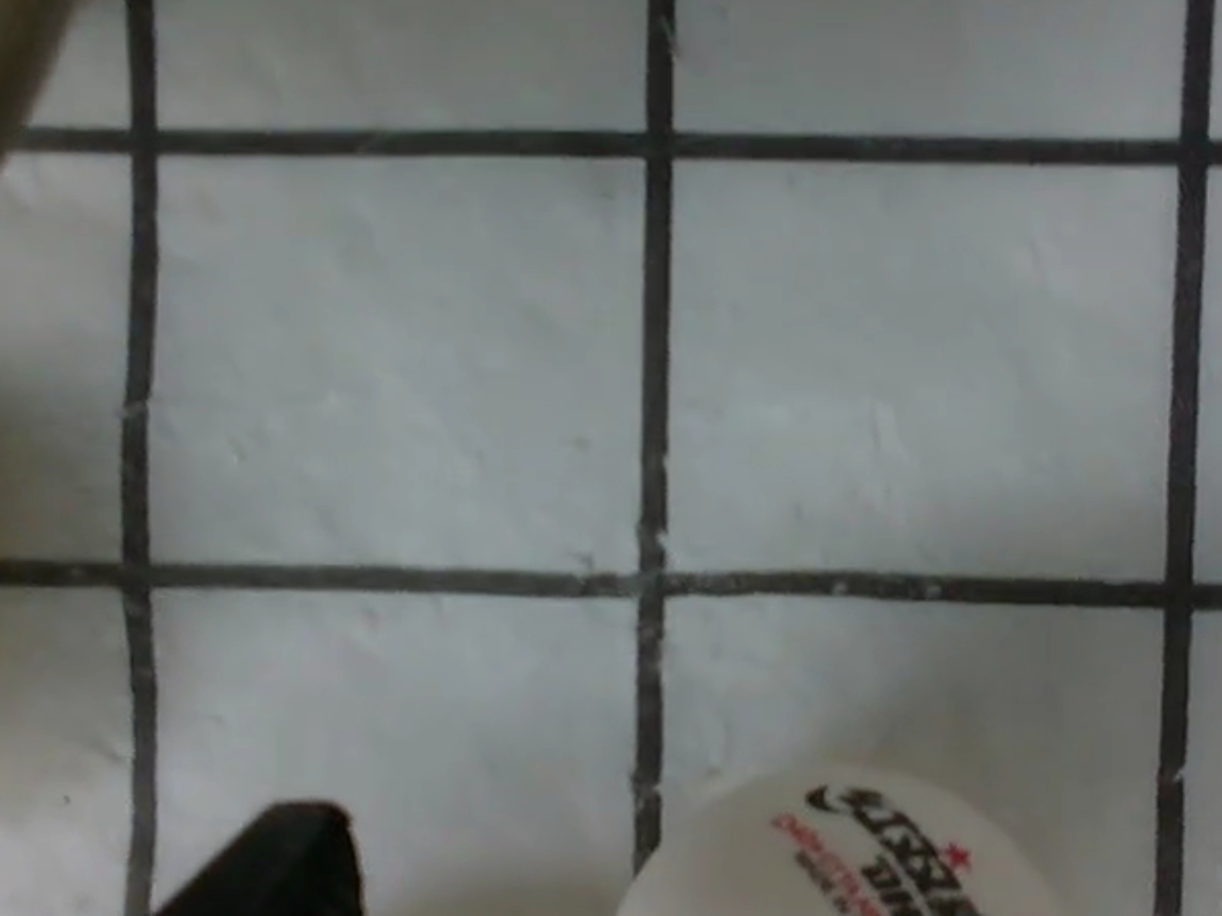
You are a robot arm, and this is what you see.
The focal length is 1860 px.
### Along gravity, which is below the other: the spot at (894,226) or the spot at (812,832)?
the spot at (894,226)

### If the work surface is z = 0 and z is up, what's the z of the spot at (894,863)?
0.028m

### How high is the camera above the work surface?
0.169m

